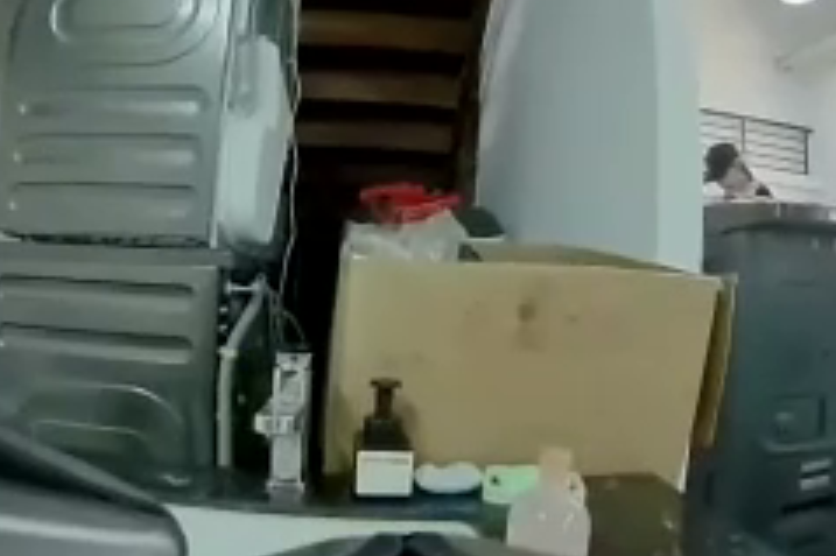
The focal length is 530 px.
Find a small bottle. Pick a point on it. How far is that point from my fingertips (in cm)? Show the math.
Where the fingertips would meet: at (367, 524), depth: about 10.7 cm
Small bottle: at (383, 449), depth: about 58.7 cm
Ahead = object depth - fingertip depth = 58.7 - 10.7 = 48.0 cm
Right of the fingertips: about -1.3 cm
Down from the fingertips: about 14.4 cm
Total distance = sqrt(ahead^2 + right^2 + down^2) = sqrt(48.0^2 + (-1.3)^2 + 14.4^2) = 50.1 cm
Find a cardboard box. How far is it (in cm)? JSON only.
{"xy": [515, 347], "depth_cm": 65.5}
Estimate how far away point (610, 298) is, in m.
0.651
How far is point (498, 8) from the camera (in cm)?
210.4
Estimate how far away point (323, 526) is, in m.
0.536
